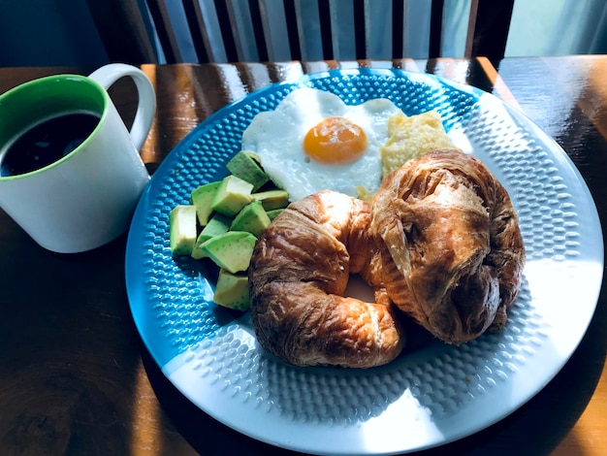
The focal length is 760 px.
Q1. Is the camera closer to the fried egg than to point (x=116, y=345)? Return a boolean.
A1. False

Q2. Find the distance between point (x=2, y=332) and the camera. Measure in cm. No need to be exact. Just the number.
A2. 43

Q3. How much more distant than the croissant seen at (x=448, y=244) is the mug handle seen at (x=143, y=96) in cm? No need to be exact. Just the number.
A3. 10

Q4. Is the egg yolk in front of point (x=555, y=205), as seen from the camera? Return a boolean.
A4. False

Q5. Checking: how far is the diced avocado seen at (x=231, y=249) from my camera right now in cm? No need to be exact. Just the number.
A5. 43

